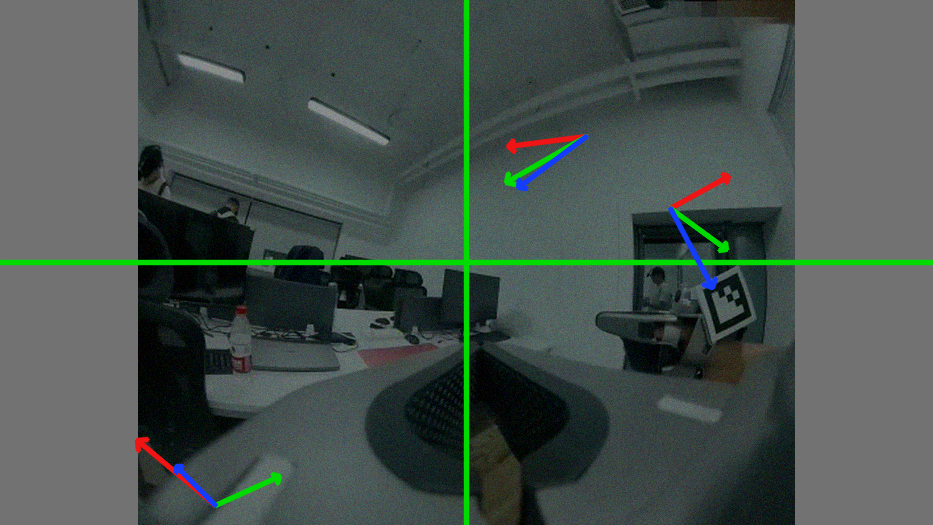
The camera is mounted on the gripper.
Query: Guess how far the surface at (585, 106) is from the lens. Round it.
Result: 1.5 m
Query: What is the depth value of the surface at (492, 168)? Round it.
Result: 2.3 m
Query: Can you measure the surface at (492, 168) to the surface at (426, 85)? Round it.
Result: 1.4 m
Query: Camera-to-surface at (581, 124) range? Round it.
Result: 1.5 m
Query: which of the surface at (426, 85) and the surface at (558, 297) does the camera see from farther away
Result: the surface at (426, 85)
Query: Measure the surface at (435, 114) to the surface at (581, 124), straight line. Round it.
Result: 2.0 m
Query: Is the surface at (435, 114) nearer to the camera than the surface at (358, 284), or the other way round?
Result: the surface at (435, 114)
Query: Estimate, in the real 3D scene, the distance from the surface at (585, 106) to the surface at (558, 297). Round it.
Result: 2.0 m
